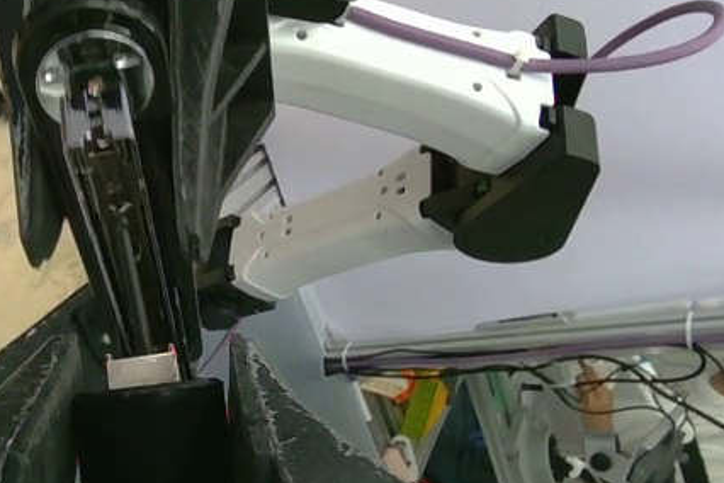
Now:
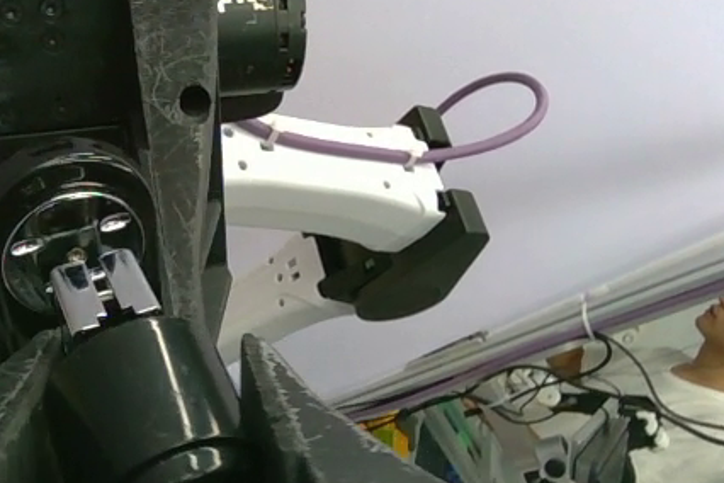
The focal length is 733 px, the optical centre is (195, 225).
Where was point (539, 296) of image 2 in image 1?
[642, 292]
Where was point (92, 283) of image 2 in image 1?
moved
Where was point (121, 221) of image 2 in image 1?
moved
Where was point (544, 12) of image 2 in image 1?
out of view
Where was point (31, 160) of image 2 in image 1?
moved
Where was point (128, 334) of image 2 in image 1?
moved
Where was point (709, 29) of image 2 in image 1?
out of view
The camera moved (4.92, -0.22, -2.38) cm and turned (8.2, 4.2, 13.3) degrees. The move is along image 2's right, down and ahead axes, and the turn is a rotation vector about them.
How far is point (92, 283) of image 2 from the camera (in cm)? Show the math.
In image 1: it moved, so can't triangulate
Estimated depth ≈ 13.1 cm
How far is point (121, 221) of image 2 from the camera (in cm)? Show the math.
In image 1: it moved, so can't triangulate
Estimated depth ≈ 14.2 cm
